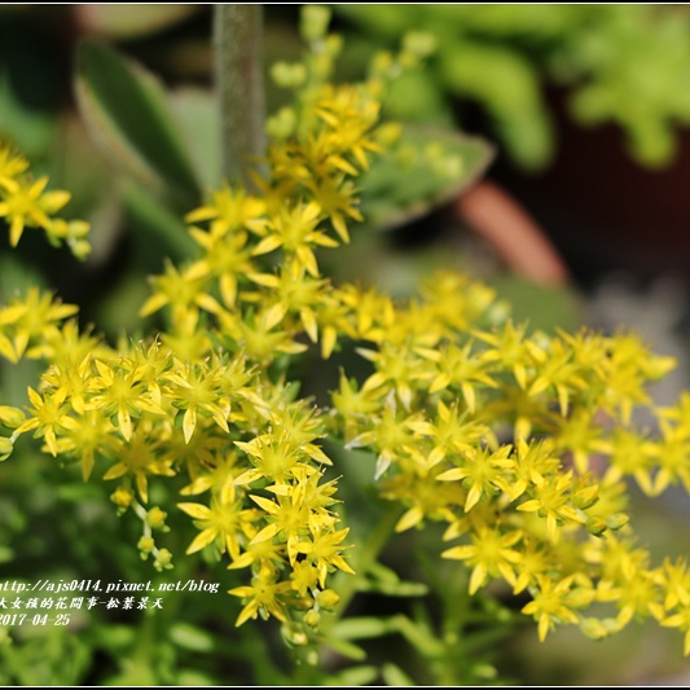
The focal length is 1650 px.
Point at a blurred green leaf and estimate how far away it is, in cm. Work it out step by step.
Position in the image: (132, 119)
Opposite edges: (80, 45), (192, 202)
Apparent size = √((192 − 80)² + (202 − 45)²) = 193 px
Real size ≈ 3.3 cm
Depth = focal length × real size / apparent size = 1650 × 3.3 / 193 = 28.2 cm
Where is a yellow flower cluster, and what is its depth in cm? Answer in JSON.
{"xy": [399, 413], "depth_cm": 24.0}
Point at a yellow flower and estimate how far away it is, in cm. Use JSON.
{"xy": [27, 207], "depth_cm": 25.1}
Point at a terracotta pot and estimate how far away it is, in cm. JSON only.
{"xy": [681, 200], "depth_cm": 46.9}
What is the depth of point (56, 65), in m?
0.332
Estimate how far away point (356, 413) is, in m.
0.239
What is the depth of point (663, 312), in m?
0.476
